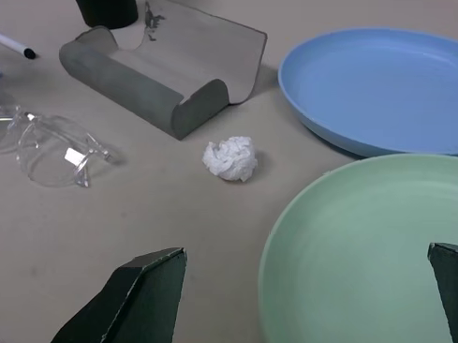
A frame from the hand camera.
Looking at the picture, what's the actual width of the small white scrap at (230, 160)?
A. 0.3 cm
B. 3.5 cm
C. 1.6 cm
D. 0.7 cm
B.
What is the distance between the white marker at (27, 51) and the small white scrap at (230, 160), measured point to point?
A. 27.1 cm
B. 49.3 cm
A.
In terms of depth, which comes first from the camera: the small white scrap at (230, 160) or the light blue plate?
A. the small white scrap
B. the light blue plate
A.
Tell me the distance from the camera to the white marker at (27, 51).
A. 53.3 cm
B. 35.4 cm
B.
